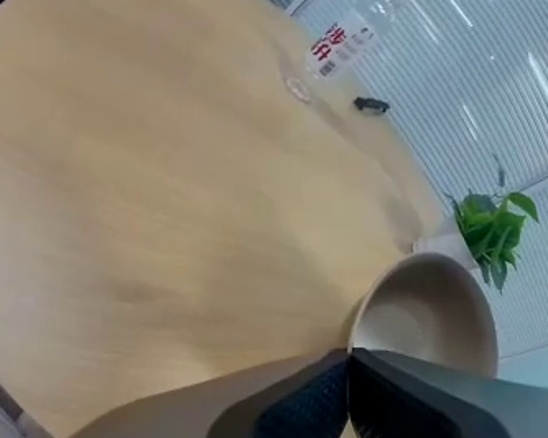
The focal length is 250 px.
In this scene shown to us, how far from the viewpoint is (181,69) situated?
0.262 meters

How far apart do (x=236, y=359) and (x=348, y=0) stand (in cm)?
105.9

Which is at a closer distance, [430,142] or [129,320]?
[129,320]

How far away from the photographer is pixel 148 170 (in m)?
0.192

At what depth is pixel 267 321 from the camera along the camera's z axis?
0.188 metres

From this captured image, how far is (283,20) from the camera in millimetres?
571

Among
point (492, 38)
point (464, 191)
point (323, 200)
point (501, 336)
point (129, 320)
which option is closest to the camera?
point (129, 320)

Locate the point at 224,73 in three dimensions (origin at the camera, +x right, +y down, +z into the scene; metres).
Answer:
(-0.070, -0.185, 0.304)

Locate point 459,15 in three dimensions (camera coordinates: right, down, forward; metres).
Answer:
(0.550, -0.688, 0.527)

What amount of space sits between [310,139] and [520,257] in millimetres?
1064

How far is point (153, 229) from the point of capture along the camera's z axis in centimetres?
17.4

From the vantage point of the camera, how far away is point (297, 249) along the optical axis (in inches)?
9.51

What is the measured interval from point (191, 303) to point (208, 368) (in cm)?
4.3

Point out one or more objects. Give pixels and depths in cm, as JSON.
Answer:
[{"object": "tan bowl", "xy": [430, 310], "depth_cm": 13.3}]

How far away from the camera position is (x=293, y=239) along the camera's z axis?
0.801ft

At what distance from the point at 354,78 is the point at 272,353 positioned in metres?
0.845

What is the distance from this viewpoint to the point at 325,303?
0.227 m

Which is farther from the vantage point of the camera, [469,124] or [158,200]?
[469,124]
